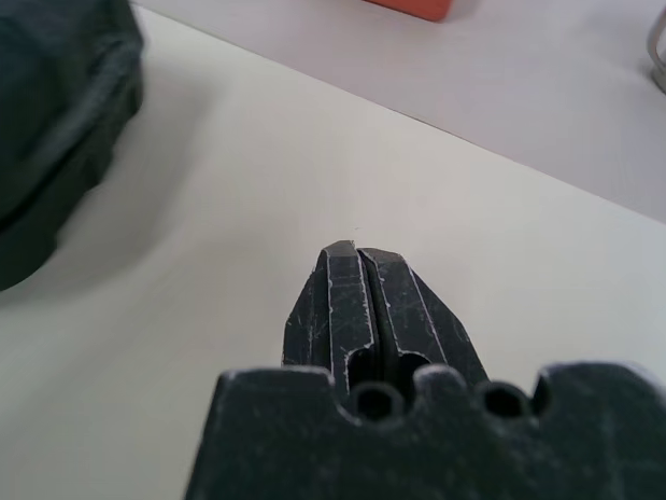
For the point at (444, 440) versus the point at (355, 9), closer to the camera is the point at (444, 440).
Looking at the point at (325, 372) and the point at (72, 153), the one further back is the point at (72, 153).
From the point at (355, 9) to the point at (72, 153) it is 9.2 inches.
